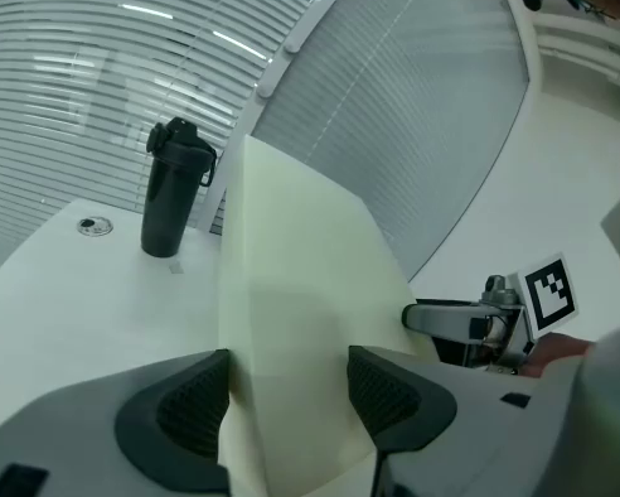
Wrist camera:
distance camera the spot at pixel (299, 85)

35.1 cm

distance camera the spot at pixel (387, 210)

68.2 cm

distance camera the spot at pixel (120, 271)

19.8 cm

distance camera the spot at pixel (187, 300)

23.5 cm

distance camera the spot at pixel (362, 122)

46.0 cm

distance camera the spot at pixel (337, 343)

9.6 cm

